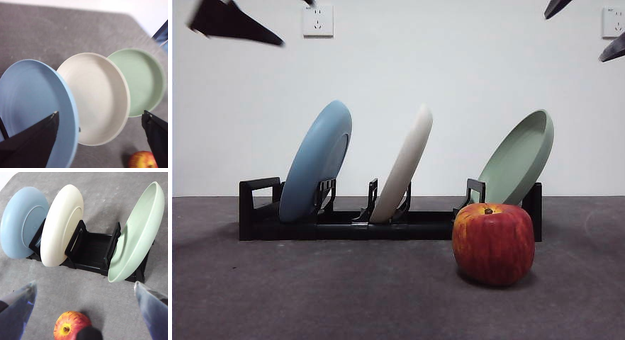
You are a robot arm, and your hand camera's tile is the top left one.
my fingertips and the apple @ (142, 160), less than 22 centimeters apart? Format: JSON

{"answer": false}

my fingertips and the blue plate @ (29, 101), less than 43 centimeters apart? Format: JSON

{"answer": true}

